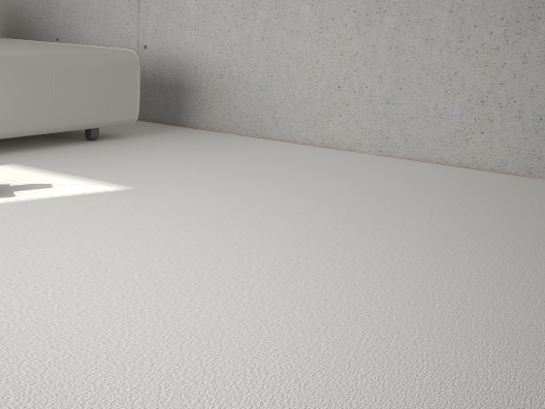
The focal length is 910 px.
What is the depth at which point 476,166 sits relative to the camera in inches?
193

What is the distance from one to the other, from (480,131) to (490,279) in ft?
6.98

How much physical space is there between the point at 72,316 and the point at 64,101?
2.73 metres

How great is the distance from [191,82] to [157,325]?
378 cm

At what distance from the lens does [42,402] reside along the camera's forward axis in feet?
6.11

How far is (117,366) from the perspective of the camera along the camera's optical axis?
206 cm

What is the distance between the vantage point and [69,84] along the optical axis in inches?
193

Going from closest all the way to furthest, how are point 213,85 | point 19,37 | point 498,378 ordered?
point 498,378 < point 213,85 < point 19,37

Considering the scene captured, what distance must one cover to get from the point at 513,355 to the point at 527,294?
53 centimetres

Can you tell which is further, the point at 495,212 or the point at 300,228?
the point at 495,212

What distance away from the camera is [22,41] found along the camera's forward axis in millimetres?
5689

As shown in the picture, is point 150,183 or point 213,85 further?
point 213,85

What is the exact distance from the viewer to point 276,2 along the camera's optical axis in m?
5.47

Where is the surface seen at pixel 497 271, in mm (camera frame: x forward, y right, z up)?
(2969, 725, -214)

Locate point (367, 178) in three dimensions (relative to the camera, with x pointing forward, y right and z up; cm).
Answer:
(449, 47, 13)

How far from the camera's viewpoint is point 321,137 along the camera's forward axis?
17.8 feet

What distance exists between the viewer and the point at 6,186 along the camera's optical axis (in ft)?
12.8

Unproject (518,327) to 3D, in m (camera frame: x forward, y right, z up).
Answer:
(2.44, 0.65, -0.33)

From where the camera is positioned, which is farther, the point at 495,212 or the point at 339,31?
the point at 339,31

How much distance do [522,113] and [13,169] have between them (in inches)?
101

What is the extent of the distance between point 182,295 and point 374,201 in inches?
61.4

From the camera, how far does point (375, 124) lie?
5.21 meters

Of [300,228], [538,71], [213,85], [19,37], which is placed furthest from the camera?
[19,37]
